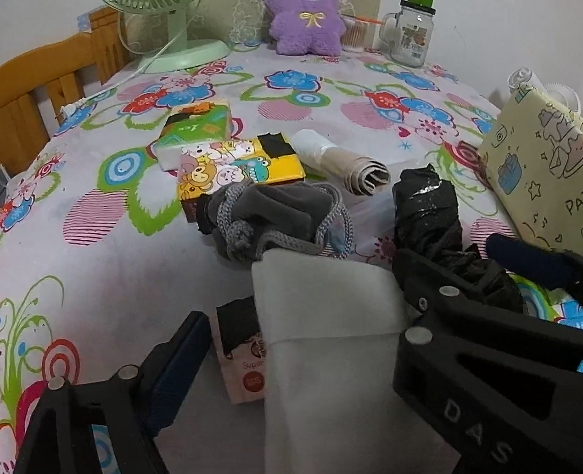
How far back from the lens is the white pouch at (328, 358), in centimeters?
7.9 cm.
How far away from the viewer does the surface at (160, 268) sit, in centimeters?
14.0 cm.
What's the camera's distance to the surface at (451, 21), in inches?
18.6 in.
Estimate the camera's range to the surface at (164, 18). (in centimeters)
41.5 cm.
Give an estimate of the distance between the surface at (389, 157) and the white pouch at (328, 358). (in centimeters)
18.6 cm.
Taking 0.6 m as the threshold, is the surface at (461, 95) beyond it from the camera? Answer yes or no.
No.
